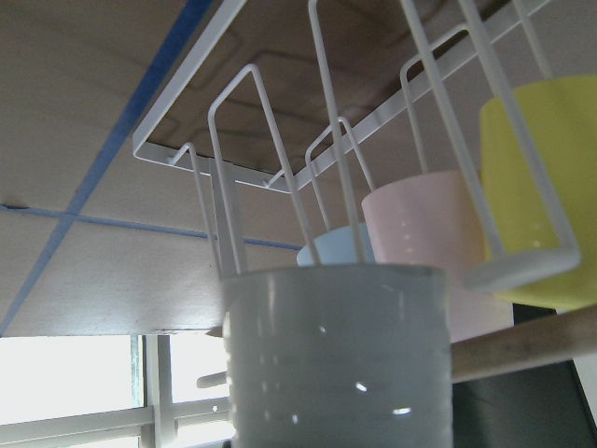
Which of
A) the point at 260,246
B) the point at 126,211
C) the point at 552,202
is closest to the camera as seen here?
the point at 552,202

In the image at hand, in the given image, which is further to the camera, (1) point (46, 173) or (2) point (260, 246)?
(2) point (260, 246)

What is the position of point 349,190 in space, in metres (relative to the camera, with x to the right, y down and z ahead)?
(0.019, -0.012, 0.166)

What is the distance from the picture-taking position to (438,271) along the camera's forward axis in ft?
0.423

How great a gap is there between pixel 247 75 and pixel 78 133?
11.1 centimetres

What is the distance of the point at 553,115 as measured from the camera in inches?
6.15

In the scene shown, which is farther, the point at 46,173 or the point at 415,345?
the point at 46,173

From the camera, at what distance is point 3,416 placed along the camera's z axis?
66.32 inches

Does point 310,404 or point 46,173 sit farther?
point 46,173

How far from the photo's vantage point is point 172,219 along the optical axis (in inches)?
15.08

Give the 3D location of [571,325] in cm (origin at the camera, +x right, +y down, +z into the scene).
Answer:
(8.0, 3.0, 12.6)

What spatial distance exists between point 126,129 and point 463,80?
215mm

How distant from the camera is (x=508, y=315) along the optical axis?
196 mm

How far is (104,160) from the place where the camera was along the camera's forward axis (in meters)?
0.290

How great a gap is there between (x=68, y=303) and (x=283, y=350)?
0.513 m

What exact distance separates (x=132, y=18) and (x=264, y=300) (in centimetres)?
15.6

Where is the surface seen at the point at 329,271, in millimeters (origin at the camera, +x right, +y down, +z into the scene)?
(8, 13, 113)

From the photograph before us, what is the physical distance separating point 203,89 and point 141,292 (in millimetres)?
373

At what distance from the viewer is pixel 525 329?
0.449 feet

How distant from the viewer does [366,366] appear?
110 millimetres

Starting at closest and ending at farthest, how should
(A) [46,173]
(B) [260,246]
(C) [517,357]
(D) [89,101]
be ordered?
(C) [517,357], (D) [89,101], (A) [46,173], (B) [260,246]

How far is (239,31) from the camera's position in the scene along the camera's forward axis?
214mm

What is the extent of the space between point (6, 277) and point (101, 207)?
179mm
